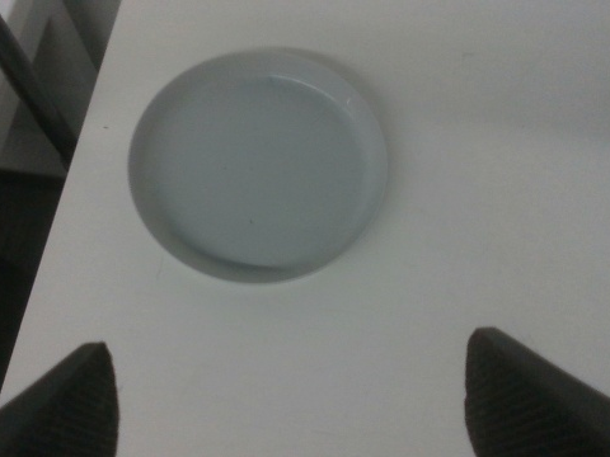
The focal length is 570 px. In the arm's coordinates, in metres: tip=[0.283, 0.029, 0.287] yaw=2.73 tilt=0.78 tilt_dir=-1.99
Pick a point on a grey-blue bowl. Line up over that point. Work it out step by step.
Grey-blue bowl: pixel (258, 165)
Where the gripper would land: (295, 438)
Gap right in the picture ≈ -0.017 m
Gap up in the picture ≈ 0.189 m
Picture right, in the arm's axes = (cos(yaw), sin(yaw)) = (cos(2.73), sin(2.73)) = (-0.916, 0.400)
Picture up, in the arm's axes = (-sin(yaw), cos(yaw)) = (-0.400, -0.916)
Move = gap right * picture right + gap up * picture up = -0.017 * (-0.916, 0.400) + 0.189 * (-0.400, -0.916) = (-0.060, -0.180) m
Target = tip + move = (0.283, 0.029) + (-0.060, -0.180) = (0.223, -0.151) m
Distance to move = sqrt((-0.060)^2 + (-0.180)^2) = 0.190 m
Lined up before the move (within 0.02 m)? 0.190 >= 0.02, so no
